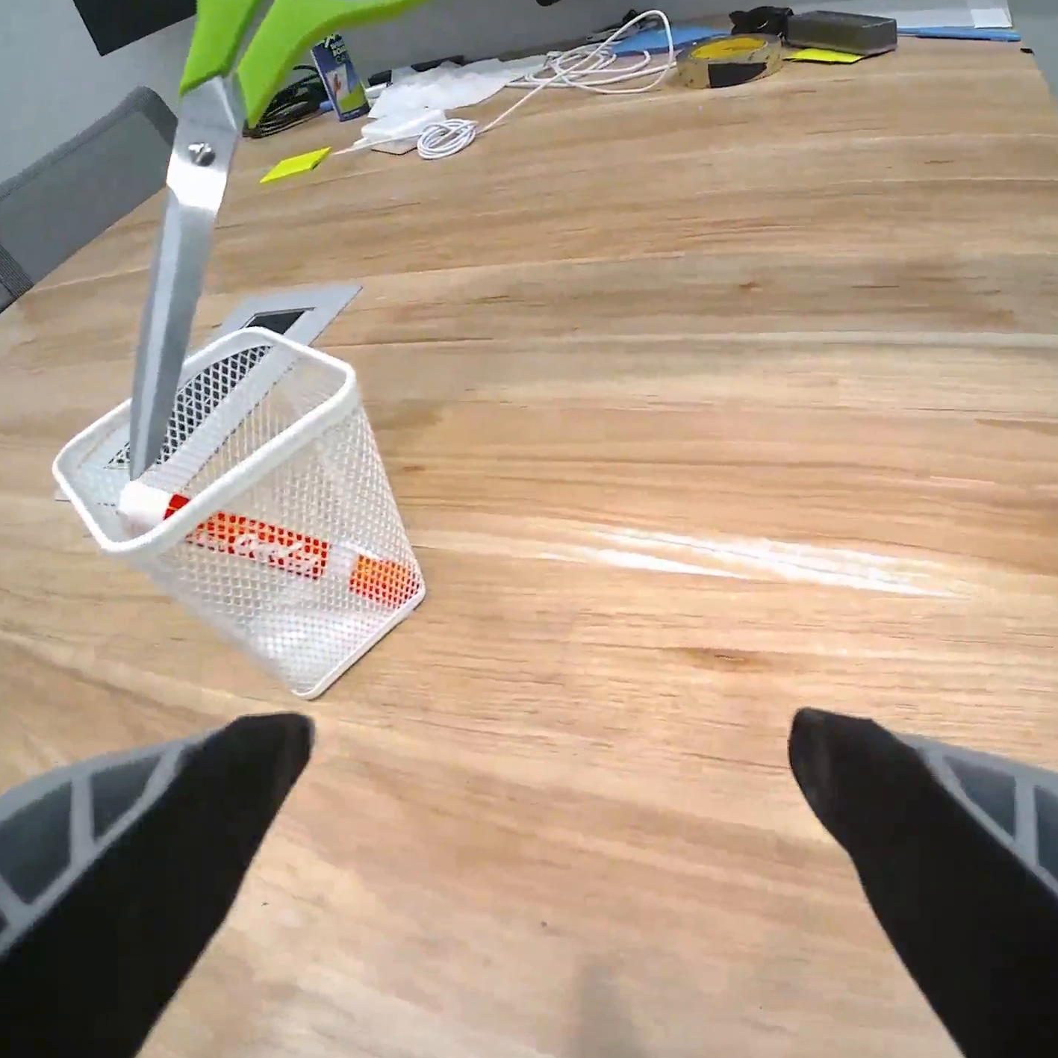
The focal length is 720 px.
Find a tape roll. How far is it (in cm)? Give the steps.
Pixel: (729, 60)
Endpoints: (678, 69), (782, 54)
Apparent size = √((782 − 678)² + (69 − 54)²) = 105 px
Physical size ≈ 10.9 cm
Depth = focal length × physical size / apparent size = 720 × 10.9 / 105 = 74.7 cm
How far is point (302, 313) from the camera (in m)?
0.553
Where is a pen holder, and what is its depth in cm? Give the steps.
Pixel: (264, 517)
Endpoints: (163, 588), (374, 442)
Apparent size = √((374 − 163)² + (588 − 442)²) = 257 px
Physical size ≈ 8.3 cm
Depth = focal length × physical size / apparent size = 720 × 8.3 / 257 = 23.3 cm
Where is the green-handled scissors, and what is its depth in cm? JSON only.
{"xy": [231, 81], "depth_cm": 18.1}
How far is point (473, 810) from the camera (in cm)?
24.1
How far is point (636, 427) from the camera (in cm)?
35.9
